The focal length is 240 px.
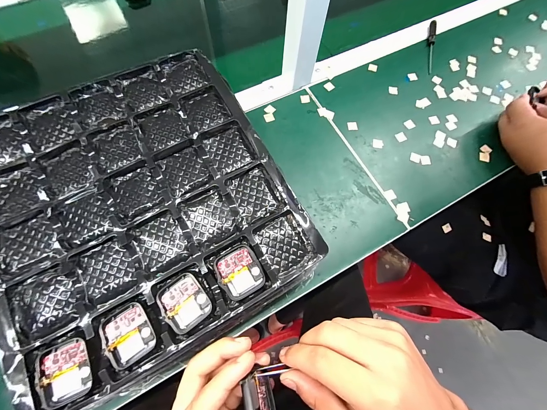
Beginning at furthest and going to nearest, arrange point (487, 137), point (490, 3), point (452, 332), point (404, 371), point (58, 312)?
point (452, 332) > point (490, 3) > point (487, 137) > point (58, 312) > point (404, 371)

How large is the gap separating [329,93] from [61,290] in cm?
45.8

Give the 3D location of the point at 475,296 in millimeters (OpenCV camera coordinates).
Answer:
(408, 185, 478)

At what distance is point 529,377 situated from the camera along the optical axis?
3.099 ft

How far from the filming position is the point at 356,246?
0.34 m

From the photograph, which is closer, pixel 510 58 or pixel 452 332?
pixel 510 58

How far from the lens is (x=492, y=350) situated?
100.2 cm

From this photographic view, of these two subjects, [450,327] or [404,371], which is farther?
[450,327]

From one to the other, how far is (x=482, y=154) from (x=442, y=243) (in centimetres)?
17.9

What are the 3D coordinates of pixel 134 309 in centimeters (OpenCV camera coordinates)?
(-11.9, 9.0, 20.3)

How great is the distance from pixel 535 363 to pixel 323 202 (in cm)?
129.6

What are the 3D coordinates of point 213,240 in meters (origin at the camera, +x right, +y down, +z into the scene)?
(-0.058, 0.034, 0.228)

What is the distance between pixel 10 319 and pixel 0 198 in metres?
0.12

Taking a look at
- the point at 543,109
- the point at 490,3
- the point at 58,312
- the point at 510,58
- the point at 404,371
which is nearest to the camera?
the point at 404,371

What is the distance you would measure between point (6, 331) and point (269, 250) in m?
0.22

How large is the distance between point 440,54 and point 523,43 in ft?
0.64

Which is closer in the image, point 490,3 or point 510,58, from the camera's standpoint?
point 510,58

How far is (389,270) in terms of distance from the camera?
1.09m

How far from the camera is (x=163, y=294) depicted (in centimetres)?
20.7

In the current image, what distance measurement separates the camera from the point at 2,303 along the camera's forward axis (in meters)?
0.19

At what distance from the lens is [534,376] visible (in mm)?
936

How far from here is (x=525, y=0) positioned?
1.748ft

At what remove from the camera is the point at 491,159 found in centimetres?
40.0
